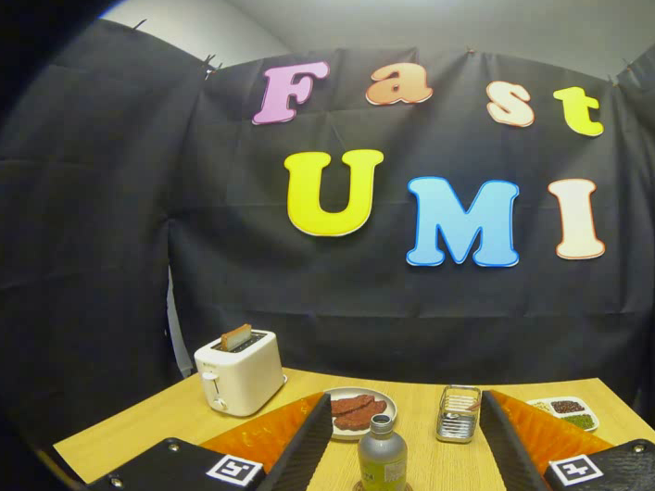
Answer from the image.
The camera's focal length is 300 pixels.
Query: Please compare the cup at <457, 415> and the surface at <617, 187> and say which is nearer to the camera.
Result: the cup at <457, 415>
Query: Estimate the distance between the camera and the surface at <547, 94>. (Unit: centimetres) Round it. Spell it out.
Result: seventy-six centimetres
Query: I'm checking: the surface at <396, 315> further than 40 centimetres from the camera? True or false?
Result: true
